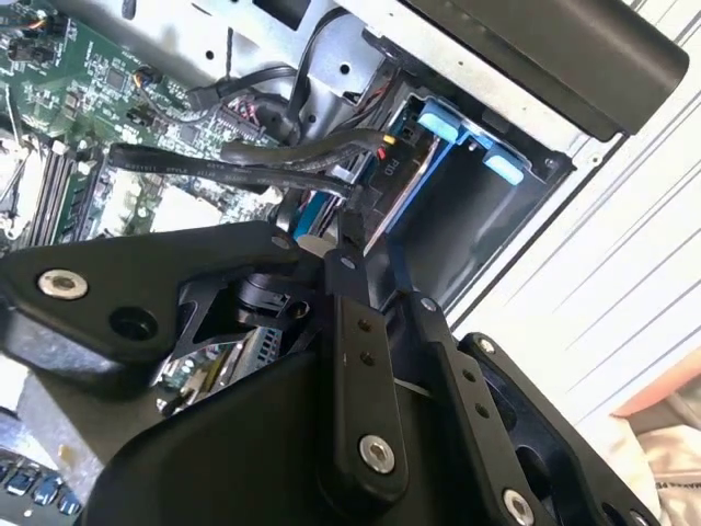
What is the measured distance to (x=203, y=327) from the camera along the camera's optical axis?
9.7 centimetres

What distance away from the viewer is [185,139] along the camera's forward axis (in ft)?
1.03

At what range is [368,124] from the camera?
0.719 feet

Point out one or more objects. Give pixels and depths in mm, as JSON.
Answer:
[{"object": "disk", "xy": [413, 181], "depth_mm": 189}]

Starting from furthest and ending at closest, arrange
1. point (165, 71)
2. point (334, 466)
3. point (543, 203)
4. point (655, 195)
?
point (655, 195) → point (165, 71) → point (543, 203) → point (334, 466)

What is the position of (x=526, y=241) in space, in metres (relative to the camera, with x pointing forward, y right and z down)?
(0.176, 0.072, -0.008)

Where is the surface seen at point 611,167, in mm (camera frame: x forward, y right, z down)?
(158, 97, -35)

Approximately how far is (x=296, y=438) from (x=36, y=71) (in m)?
0.35

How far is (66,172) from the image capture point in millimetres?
318

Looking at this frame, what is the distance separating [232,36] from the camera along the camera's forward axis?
29.2 cm

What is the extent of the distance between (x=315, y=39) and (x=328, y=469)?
20.0 centimetres

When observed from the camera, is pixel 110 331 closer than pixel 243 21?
Yes

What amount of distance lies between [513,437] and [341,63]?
184 mm

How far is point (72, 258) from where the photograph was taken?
7.2 cm

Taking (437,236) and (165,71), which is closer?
(437,236)

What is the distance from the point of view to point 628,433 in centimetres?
58.7

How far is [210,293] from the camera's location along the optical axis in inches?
3.59
